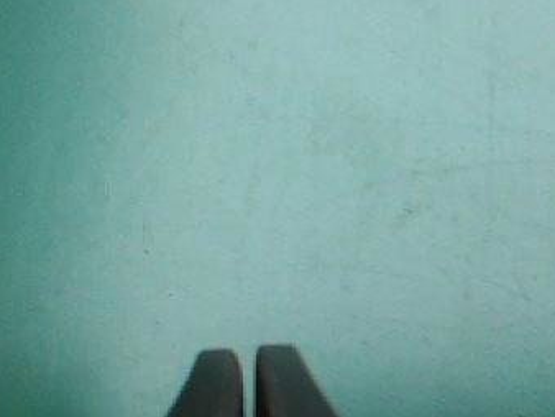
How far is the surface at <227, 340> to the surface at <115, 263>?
They're about 4.2 centimeters apart.
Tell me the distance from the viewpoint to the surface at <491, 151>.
29.9 centimeters from the camera.
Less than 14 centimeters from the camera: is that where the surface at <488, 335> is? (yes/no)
no
